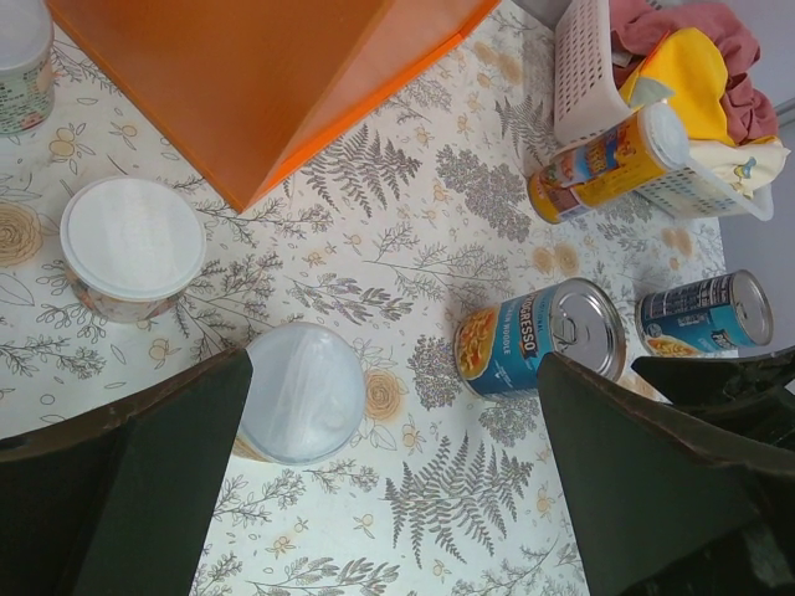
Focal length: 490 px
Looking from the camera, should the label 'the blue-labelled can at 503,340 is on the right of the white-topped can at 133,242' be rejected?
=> no
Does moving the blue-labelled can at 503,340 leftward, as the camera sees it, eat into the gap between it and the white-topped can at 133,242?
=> yes
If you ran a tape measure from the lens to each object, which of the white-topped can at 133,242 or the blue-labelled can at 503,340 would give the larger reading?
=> the blue-labelled can
